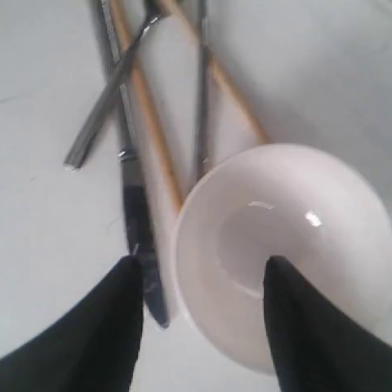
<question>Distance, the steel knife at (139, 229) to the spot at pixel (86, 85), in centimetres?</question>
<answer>9 centimetres</answer>
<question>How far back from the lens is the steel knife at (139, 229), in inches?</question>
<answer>9 inches</answer>
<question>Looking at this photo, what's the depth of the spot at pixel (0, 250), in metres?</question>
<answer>0.22 metres</answer>
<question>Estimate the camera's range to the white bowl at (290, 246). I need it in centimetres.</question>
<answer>23 centimetres</answer>
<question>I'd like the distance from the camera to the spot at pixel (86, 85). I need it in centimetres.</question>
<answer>23 centimetres</answer>
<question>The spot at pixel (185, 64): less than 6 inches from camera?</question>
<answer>nope</answer>
